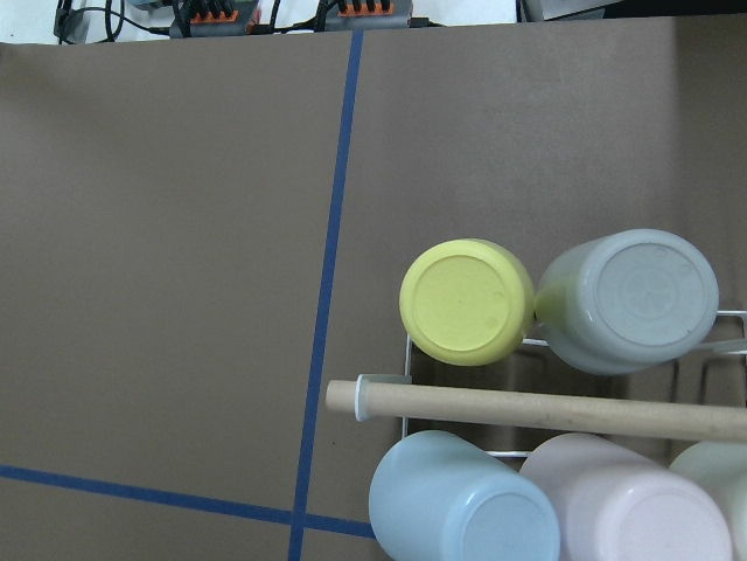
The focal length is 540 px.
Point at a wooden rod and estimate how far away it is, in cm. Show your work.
Pixel: (628, 417)
Edge pixels: (553, 428), (555, 395)
Apparent span = sqrt((555 - 553)^2 + (428 - 395)^2) = 33 px
Real span ≈ 1.3 cm
Depth = focal length * real span / apparent span = 540 * 1.3 / 33 = 21.3 cm
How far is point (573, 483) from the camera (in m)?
0.242
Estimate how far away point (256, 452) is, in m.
0.413
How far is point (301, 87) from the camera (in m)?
0.466
